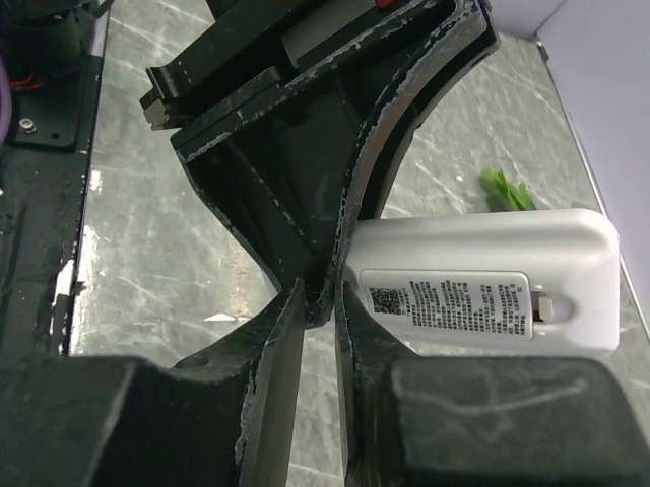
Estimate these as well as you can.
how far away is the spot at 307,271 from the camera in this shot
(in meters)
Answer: about 0.147 m
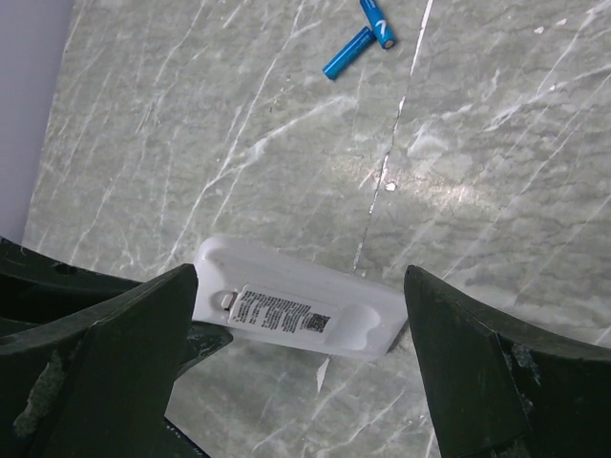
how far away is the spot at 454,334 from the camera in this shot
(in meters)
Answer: about 0.095 m
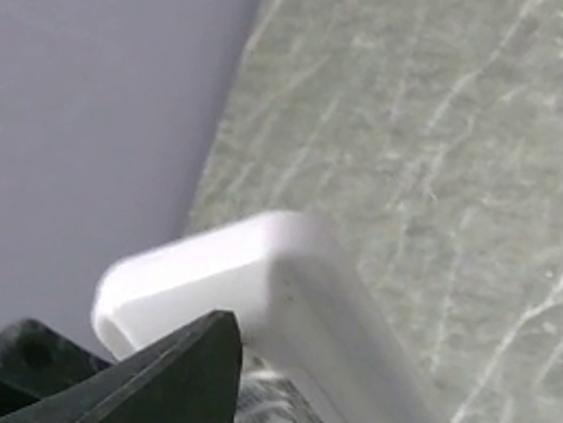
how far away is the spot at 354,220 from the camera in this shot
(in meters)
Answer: about 0.571 m
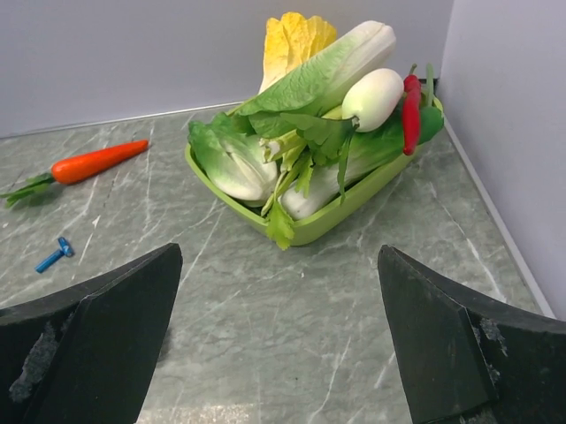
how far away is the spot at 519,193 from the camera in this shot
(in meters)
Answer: about 0.460 m
